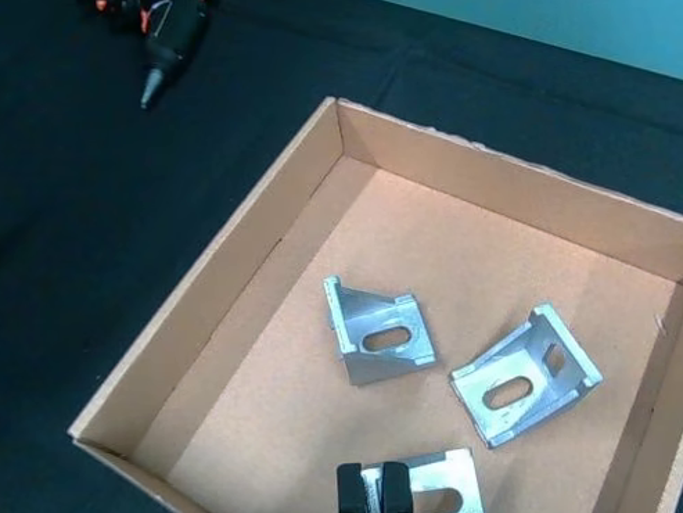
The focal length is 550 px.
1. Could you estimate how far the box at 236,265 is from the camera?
26.1 centimeters.
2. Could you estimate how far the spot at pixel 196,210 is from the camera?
30.8 centimeters.
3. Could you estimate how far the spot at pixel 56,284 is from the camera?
29.1 centimeters.
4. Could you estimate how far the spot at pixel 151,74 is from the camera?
35.1 centimeters.
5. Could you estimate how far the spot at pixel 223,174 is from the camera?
32.1 centimeters.
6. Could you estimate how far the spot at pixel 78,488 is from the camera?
23.2 centimeters.
